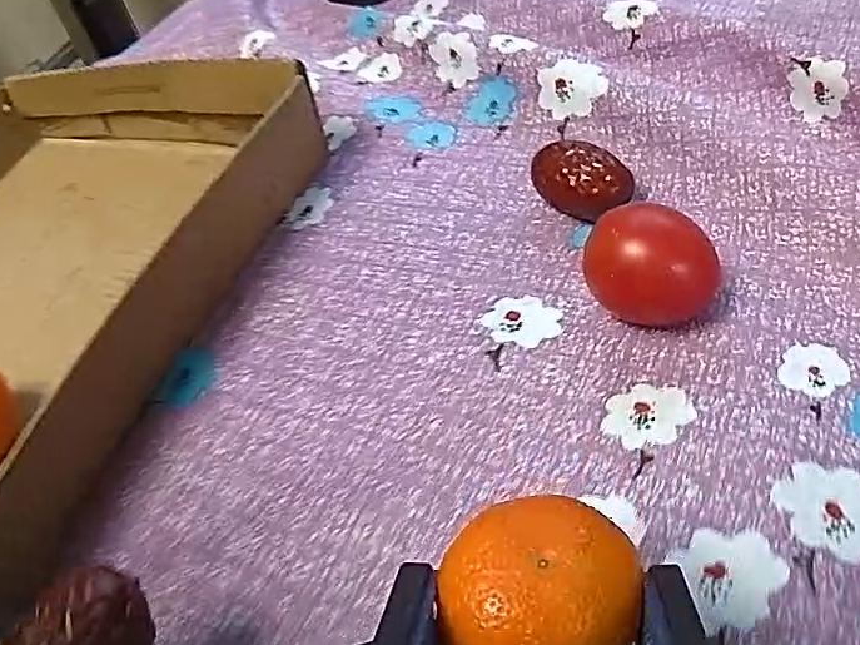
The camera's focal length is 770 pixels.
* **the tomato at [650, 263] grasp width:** 3.3 cm
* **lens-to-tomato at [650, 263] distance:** 17.5 cm
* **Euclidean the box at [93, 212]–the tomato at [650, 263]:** 22.7 cm
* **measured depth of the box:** 26.7 cm
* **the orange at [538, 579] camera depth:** 10.7 cm
